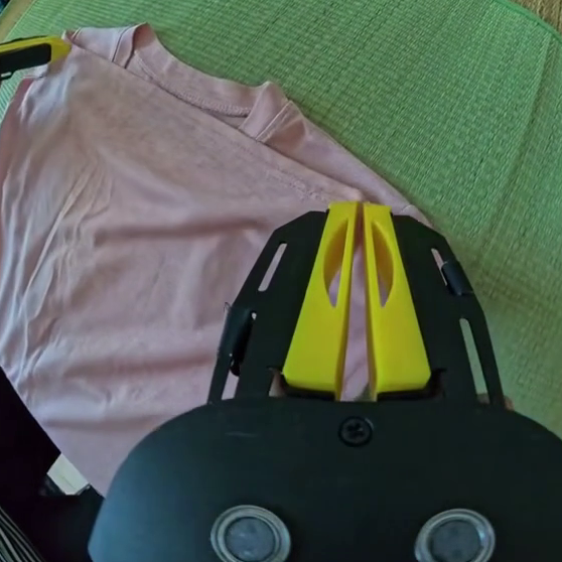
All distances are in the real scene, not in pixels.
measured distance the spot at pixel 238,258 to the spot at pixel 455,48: 39 centimeters
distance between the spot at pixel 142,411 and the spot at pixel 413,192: 41 centimeters
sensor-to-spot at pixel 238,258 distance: 30 centimeters
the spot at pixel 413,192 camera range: 27 centimeters
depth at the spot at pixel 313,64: 28 centimeters
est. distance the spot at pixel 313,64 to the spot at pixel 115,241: 33 centimeters
